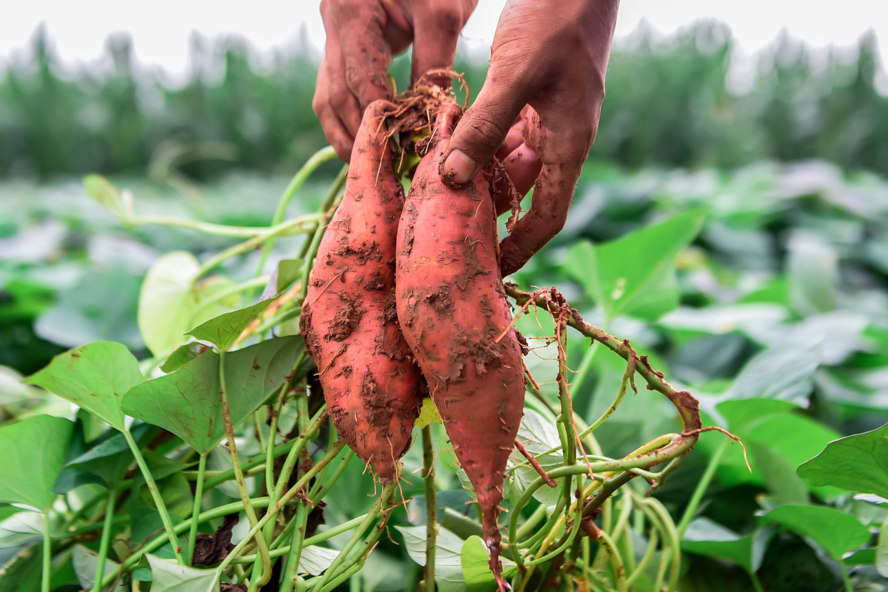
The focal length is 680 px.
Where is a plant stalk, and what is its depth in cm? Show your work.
Position in the image: (155, 496)
Endpoints: (127, 429), (184, 565)
Size in pixels = √((184 − 127)² + (565 − 429)²) = 147 px
Physical size ≈ 7.9 cm
Depth = focal length × physical size ÷ size in pixels = 680 × 7.9 ÷ 147 = 36.5 cm
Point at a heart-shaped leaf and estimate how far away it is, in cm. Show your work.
Position in the image: (202, 390)
Endpoints: (129, 414), (303, 348)
Size in pixels = √((303 − 129)² + (414 − 348)²) = 186 px
Physical size ≈ 10.5 cm
Depth = focal length × physical size ÷ size in pixels = 680 × 10.5 ÷ 186 = 38.4 cm
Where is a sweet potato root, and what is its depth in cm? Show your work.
Position in the image: (460, 319)
Endpoints: (440, 109), (501, 586)
Size in pixels = √((501 − 440)² + (586 − 109)²) = 481 px
Physical size ≈ 23.4 cm
Depth = focal length × physical size ÷ size in pixels = 680 × 23.4 ÷ 481 = 33.1 cm
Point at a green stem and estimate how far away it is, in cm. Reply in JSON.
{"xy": [242, 494], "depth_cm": 35.0}
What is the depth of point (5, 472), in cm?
42.0
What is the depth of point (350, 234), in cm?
36.8
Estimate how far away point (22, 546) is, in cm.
47.4
